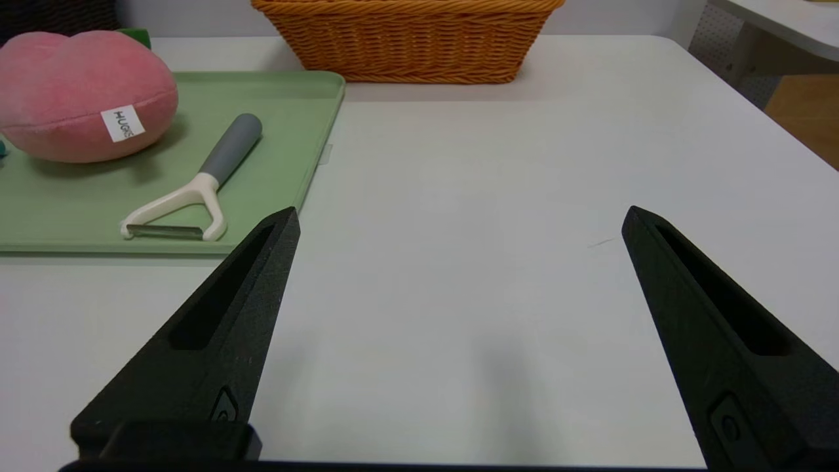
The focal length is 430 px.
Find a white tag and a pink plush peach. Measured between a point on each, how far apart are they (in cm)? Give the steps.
White tag: at (123, 125), depth: about 29.2 cm
Pink plush peach: at (74, 77), depth: about 28.6 cm
Gap in the image plane: about 4.2 cm
Depth gap = 29.2 - 28.6 = 0.6 cm
Straight-line distance = sqrt(gap in the image plane^2 + depth gap^2) = sqrt(4.2^2 + 0.6^2) = 4.2 cm
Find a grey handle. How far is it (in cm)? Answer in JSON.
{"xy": [243, 133], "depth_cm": 33.7}
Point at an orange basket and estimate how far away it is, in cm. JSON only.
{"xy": [421, 41], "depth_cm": 40.8}
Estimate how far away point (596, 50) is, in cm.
52.0
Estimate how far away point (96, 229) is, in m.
0.280
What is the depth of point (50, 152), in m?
0.298
